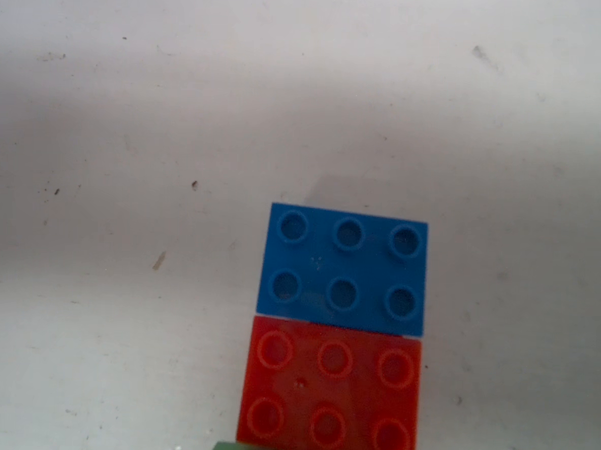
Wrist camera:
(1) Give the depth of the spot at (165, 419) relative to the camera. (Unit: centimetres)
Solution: 11.7
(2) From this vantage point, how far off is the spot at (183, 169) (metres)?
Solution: 0.128
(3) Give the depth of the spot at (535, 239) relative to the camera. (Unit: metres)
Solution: 0.125
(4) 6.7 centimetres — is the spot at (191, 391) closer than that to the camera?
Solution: No.
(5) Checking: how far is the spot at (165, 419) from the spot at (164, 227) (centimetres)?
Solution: 6.4
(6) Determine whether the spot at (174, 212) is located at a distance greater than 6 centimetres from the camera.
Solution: Yes.
